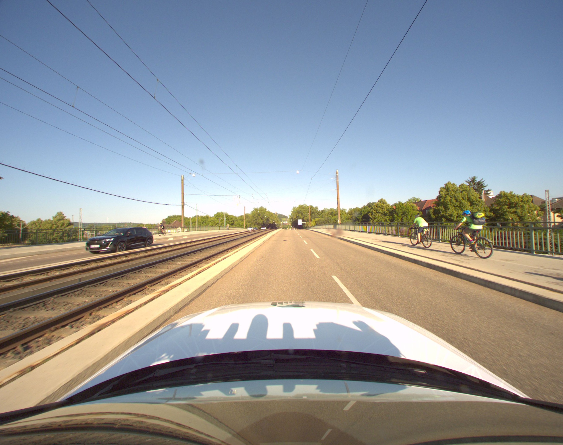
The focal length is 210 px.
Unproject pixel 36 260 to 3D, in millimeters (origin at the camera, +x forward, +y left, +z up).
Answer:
(10683, 12619, -1957)

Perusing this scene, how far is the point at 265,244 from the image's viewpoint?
14.9 meters

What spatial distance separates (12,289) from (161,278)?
3.14 m

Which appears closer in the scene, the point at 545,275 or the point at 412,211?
the point at 545,275

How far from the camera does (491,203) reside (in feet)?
203

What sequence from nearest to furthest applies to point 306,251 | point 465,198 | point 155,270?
point 155,270 < point 306,251 < point 465,198

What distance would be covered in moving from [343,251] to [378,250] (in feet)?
6.00

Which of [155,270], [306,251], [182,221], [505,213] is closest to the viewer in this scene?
[155,270]

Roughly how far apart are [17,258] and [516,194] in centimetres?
8258

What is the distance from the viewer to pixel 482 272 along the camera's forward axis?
17.5ft

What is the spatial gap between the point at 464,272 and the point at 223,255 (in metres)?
8.08

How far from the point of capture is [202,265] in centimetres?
749

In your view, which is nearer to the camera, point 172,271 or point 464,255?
point 172,271

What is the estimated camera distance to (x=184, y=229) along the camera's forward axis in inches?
1622

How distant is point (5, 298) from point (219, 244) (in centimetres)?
1080

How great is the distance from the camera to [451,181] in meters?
61.1

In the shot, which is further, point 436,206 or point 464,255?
point 436,206

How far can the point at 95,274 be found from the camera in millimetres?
5980

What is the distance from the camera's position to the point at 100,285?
17.2 feet

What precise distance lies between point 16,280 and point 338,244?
13723 mm

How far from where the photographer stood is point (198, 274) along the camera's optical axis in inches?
220

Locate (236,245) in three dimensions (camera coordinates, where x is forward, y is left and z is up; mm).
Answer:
(13482, 3104, -1531)

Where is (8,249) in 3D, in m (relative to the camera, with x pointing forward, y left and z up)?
(13.76, 18.07, -1.84)
